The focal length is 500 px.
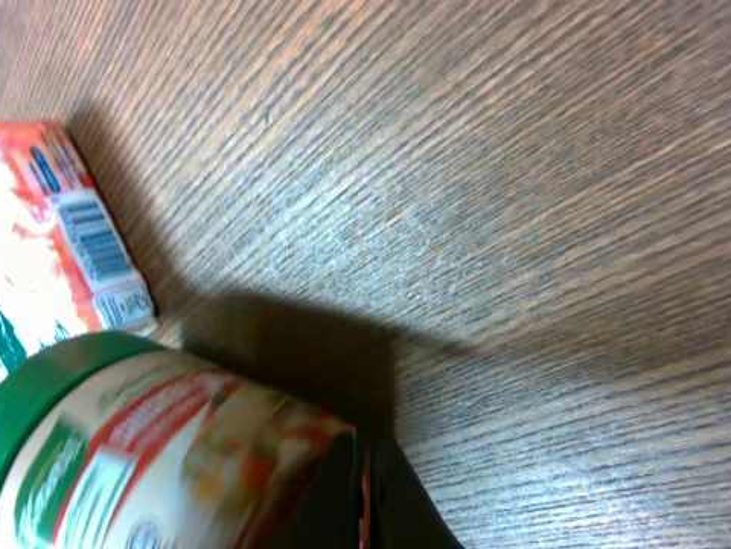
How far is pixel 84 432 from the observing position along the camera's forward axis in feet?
0.310

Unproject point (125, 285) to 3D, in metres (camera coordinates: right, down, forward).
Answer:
(-0.073, 0.004, 0.151)

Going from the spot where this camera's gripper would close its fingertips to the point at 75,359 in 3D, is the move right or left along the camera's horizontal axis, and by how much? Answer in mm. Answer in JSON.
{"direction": "left", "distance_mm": 64}

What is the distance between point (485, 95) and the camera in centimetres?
9.0

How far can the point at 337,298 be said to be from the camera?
122 millimetres

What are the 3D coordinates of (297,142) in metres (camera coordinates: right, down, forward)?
(-0.016, -0.031, 0.115)

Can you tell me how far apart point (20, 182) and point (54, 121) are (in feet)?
0.089

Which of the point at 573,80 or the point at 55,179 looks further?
the point at 55,179

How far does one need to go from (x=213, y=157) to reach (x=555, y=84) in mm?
87

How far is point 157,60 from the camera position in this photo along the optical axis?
0.133 meters

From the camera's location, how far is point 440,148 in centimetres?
9.7

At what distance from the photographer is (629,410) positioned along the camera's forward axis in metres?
0.092

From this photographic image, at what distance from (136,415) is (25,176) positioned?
9.1 cm

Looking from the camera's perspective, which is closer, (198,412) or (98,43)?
(198,412)

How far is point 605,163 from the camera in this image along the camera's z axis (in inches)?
3.25

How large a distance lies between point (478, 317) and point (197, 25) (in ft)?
0.323

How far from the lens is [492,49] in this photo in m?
0.087

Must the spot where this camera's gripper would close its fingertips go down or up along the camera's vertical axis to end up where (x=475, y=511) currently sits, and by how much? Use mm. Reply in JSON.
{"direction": "down", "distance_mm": 22}

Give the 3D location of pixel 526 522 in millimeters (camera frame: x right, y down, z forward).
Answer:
(36, 56, 110)

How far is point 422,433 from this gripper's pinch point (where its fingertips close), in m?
0.028

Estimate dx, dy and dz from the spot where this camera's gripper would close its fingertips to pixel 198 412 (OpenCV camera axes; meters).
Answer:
(-0.033, -0.007, 0.003)

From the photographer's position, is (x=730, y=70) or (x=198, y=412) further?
(x=198, y=412)

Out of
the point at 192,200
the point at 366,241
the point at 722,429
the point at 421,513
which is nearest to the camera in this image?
the point at 421,513

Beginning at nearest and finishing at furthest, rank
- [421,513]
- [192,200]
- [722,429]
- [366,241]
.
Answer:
[421,513] < [722,429] < [366,241] < [192,200]

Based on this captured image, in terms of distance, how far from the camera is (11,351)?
0.195 m

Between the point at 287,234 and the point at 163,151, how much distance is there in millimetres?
49
